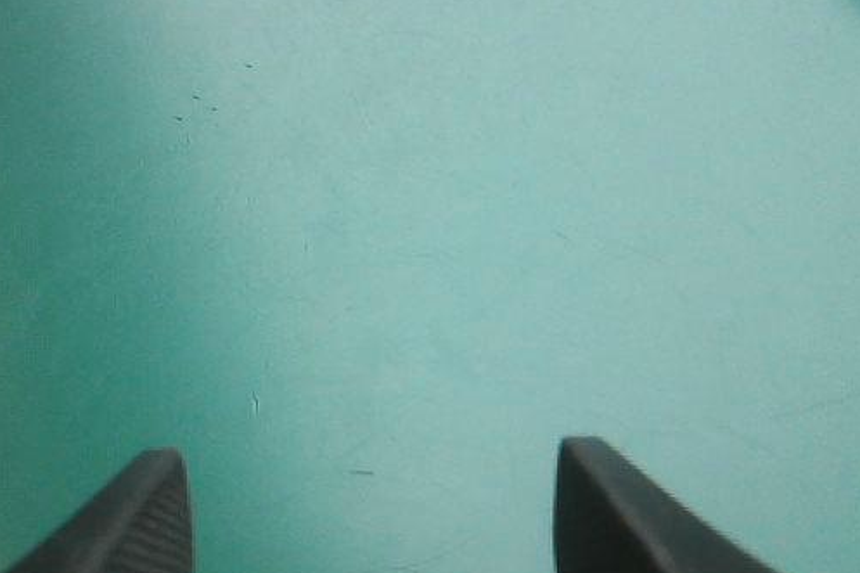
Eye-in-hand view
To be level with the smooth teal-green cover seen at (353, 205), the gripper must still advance 265 mm.
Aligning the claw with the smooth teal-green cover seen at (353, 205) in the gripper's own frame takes 3 mm to the left and 32 mm down.
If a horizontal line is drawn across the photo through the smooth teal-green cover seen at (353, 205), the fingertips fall below it.
